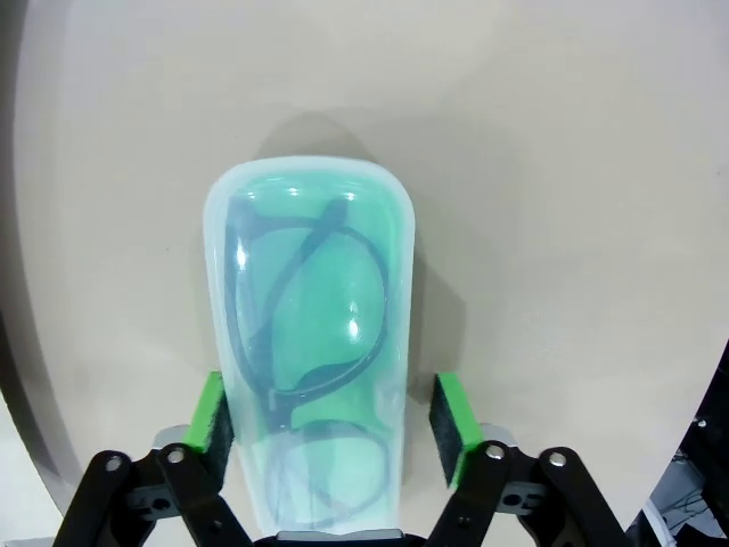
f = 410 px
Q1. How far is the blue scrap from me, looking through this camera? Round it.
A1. no blue scrap in view

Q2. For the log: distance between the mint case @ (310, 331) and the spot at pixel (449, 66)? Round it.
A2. 9 centimetres

